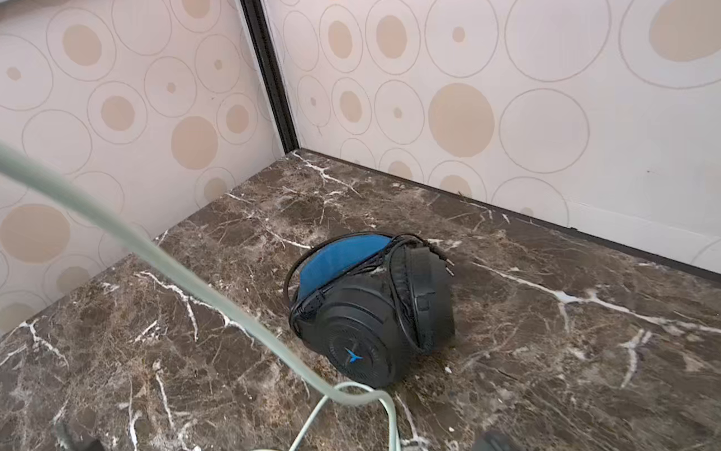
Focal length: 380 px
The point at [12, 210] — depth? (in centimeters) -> approximately 54.6 centimeters
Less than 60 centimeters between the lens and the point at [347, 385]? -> yes
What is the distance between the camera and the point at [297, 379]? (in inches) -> approximately 15.9 inches
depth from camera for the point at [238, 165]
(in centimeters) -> approximately 84.9 centimeters
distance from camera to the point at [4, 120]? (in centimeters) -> approximately 51.1 centimeters
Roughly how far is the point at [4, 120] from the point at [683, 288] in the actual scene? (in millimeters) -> approximately 906 millimeters
